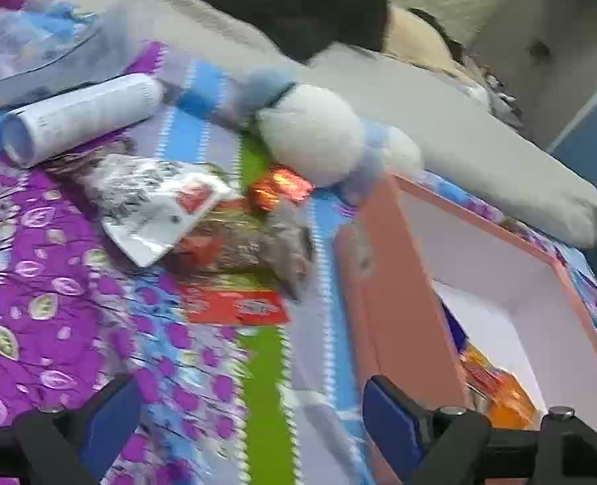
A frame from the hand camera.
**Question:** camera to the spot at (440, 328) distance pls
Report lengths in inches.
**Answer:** 15.3

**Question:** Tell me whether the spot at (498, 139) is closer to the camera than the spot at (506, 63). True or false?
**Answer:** True.

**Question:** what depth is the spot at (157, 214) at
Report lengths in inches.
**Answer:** 16.8

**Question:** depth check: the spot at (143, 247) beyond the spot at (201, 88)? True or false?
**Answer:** False.

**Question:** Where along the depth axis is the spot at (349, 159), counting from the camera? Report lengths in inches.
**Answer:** 25.1

